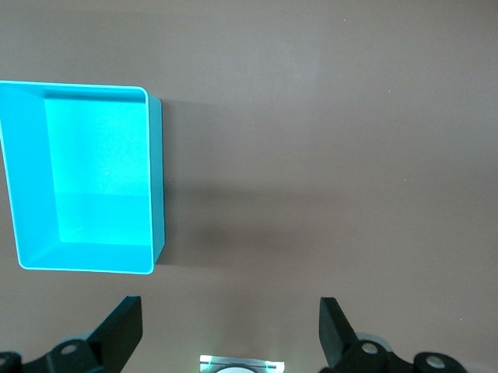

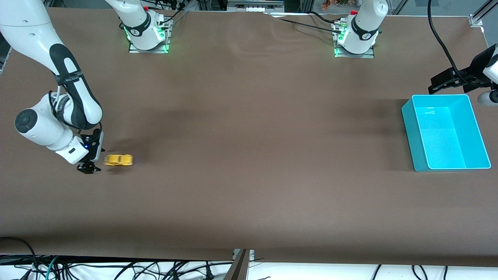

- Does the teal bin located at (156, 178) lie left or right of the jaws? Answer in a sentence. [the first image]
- Aligning the TCP with the teal bin located at (156, 178) requires a shift to the left.
